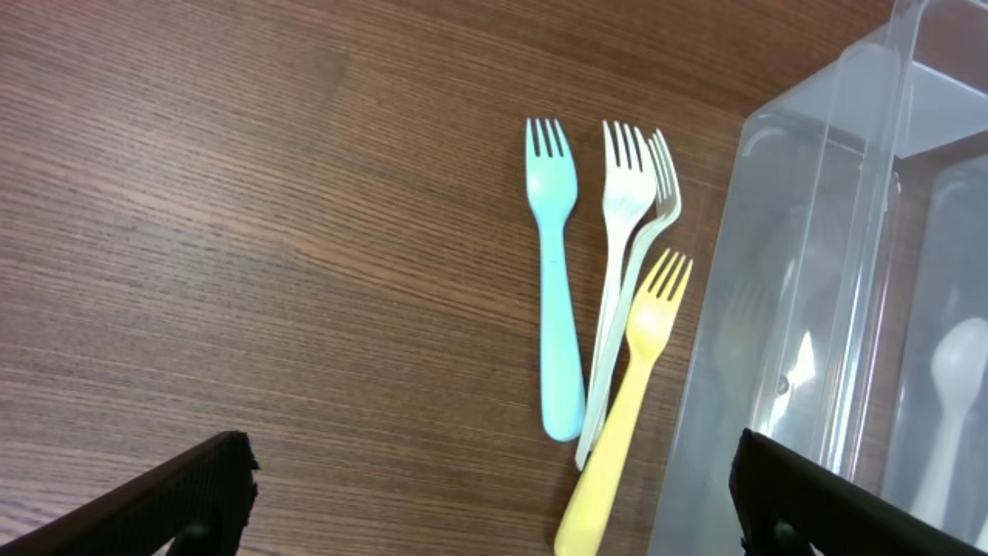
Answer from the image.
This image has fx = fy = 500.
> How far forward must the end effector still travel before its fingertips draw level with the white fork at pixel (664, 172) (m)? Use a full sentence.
Measured along the approach axis, the fingertips are short of the white fork at pixel (664, 172) by 0.178 metres.
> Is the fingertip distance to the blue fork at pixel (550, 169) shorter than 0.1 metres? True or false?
False.
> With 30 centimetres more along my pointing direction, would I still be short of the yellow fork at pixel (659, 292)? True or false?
False.
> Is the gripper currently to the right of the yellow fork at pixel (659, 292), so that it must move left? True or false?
False.
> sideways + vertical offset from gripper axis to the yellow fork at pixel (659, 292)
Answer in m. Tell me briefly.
Go 0.085 metres right and 0.047 metres down.
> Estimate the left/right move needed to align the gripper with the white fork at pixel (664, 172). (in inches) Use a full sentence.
The off-center distance of the white fork at pixel (664, 172) from the gripper centerline is 3.3 inches right.
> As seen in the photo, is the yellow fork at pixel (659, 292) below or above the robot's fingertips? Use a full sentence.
In the photo, the yellow fork at pixel (659, 292) is above the robot's fingertips.
